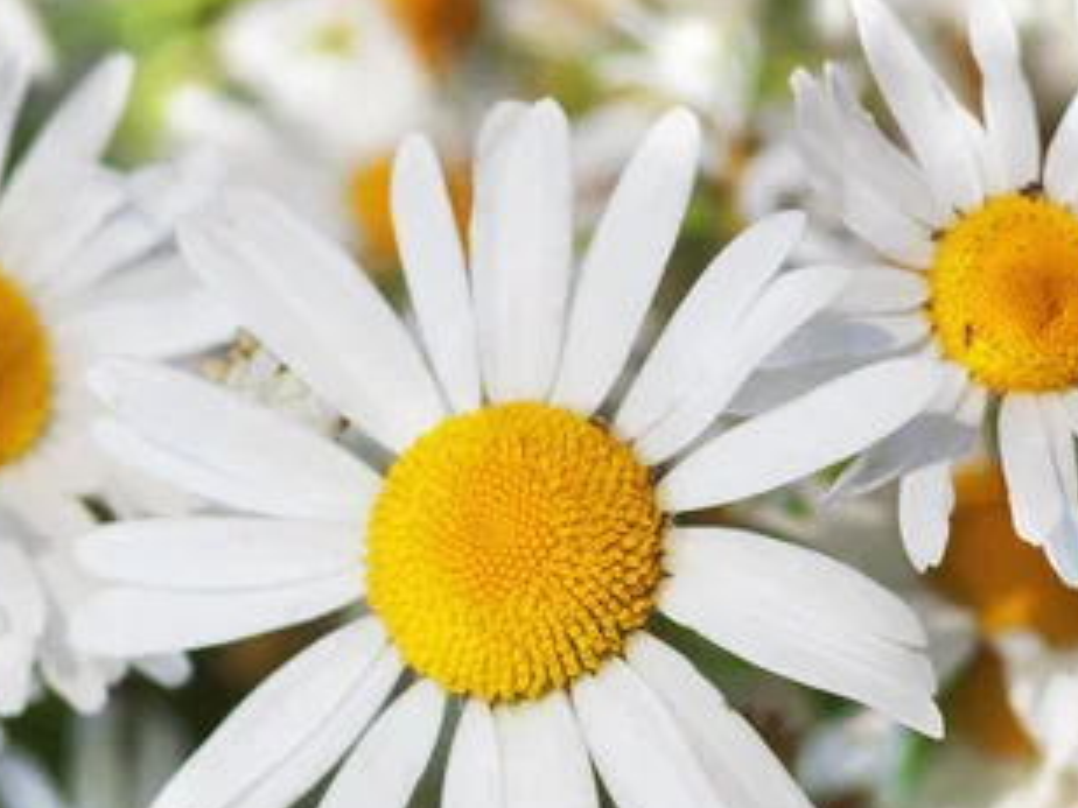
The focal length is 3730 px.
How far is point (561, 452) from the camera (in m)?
0.196
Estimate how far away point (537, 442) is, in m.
0.197
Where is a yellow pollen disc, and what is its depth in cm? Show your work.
Pixel: (512, 550)
Opposite edges: (404, 655), (624, 445)
Apparent size = sqrt((624 - 404)**2 + (655 - 445)**2) = 304 px
True size ~ 1.6 cm
Distance from the camera = focal length * true size / apparent size = 3730 * 1.6 / 304 = 19.6 cm
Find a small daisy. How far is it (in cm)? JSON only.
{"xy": [505, 564], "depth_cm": 19.4}
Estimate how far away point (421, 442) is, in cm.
20.1
